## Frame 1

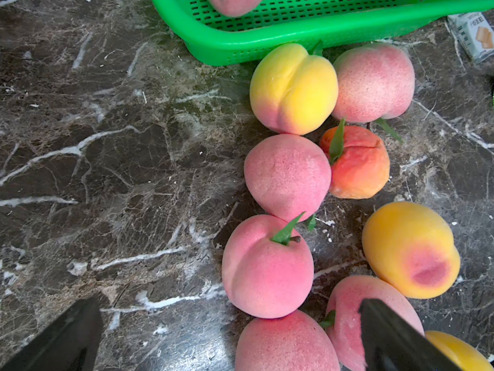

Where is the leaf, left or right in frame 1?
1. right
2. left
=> 1
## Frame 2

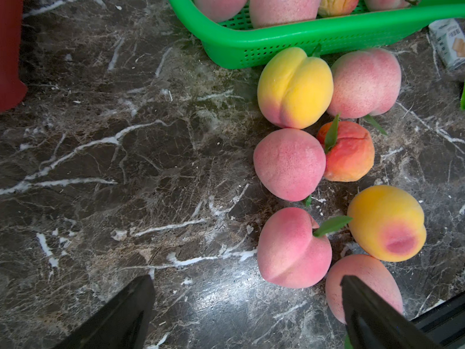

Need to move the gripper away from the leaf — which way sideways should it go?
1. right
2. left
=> 2
